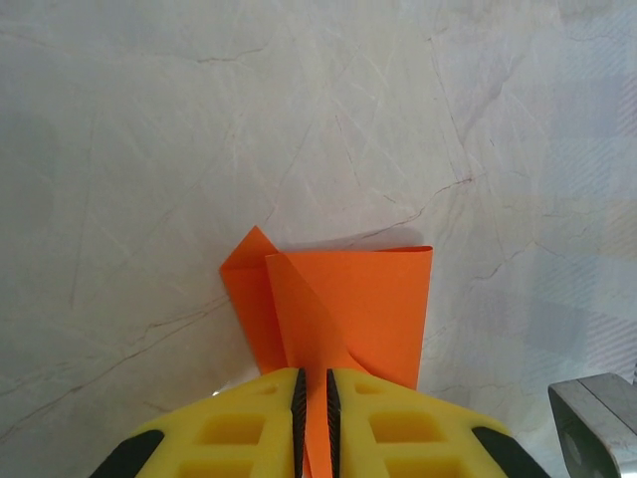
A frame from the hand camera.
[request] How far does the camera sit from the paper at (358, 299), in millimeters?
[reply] about 120 millimeters
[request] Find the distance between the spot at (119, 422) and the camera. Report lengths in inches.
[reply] about 3.2 inches
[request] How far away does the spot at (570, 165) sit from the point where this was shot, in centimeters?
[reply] about 24.1 centimeters
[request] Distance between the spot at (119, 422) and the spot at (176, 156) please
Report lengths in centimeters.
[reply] about 5.7 centimeters
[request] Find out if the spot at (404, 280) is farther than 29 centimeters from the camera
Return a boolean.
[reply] false
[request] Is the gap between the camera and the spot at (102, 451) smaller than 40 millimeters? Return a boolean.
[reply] false
